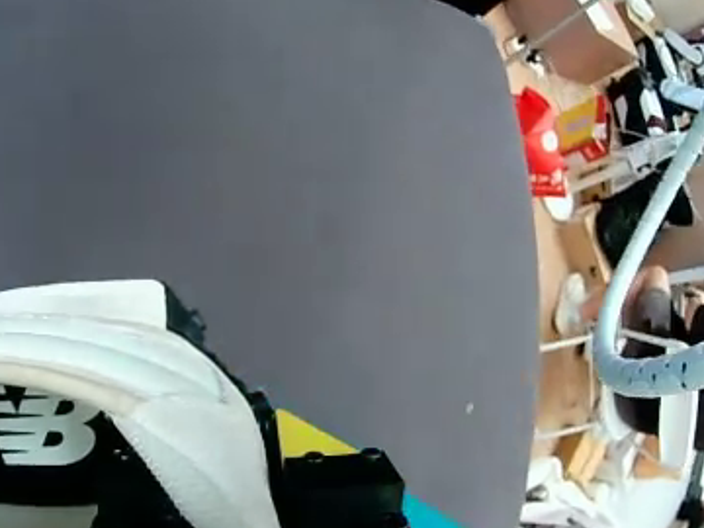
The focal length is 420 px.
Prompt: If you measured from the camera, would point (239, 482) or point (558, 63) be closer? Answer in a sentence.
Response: Comparing point (239, 482) with point (558, 63), the nearer to the camera is point (239, 482).

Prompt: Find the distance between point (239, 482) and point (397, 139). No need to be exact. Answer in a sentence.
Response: The segment joining point (239, 482) and point (397, 139) has a length of 438 mm.

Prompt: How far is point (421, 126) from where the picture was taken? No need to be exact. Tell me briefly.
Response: The photo places point (421, 126) at a depth of 480 mm.

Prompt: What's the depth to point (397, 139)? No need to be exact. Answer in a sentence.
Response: From the viewpoint of this photo, point (397, 139) is 461 mm away.

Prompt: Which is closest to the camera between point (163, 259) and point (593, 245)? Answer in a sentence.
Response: Looking at point (163, 259) and point (593, 245), the camera sits closer to point (163, 259).

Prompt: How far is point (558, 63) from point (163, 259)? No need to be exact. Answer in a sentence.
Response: Point (163, 259) lies at a distance from point (558, 63) of about 2322 mm.

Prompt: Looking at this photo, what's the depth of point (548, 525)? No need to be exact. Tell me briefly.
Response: The photo places point (548, 525) at a depth of 966 mm.

